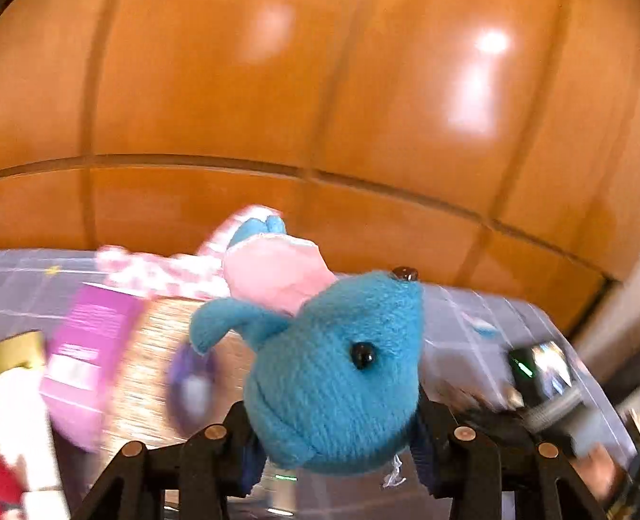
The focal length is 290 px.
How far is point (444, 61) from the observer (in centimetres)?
36.6

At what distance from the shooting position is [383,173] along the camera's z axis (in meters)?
0.470

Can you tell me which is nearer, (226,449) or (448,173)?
(226,449)

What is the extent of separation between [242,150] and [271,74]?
12.5 cm

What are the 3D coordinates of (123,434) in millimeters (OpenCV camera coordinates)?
(-115, 93, 115)

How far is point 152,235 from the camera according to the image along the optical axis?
1.489 ft

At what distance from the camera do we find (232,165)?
1.404 ft

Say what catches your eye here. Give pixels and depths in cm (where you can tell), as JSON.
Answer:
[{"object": "blue plush toy", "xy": [336, 372], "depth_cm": 7.7}, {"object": "purple box", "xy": [88, 347]}]

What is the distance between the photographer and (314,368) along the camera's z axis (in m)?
0.077

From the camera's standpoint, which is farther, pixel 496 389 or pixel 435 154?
pixel 435 154

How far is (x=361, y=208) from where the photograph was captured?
0.500 metres

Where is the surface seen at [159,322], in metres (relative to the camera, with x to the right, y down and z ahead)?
(-0.123, 0.043, 0.195)

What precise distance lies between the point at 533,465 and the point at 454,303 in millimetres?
531

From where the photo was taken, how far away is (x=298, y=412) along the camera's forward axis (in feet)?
0.238

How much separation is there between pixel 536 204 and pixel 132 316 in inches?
30.04

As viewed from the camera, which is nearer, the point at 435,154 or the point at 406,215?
the point at 435,154

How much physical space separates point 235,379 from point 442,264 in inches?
20.94

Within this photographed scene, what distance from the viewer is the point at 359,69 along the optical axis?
0.370 meters
